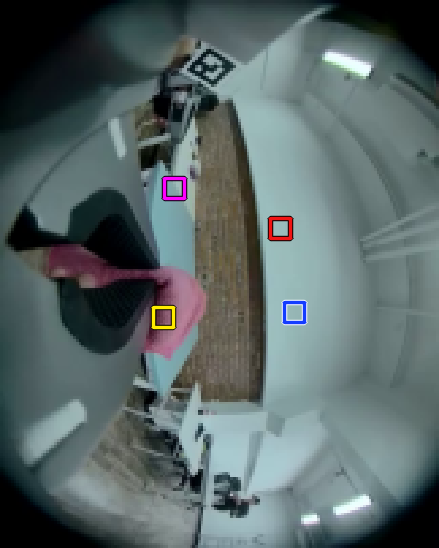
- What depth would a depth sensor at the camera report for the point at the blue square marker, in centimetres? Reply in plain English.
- Estimated at 107.5cm.
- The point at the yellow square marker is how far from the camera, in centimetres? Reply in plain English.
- Close to 9.5cm.
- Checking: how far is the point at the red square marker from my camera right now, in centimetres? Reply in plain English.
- Depth: 114.0cm.
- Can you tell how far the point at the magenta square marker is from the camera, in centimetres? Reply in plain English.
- 73.6cm from the camera.
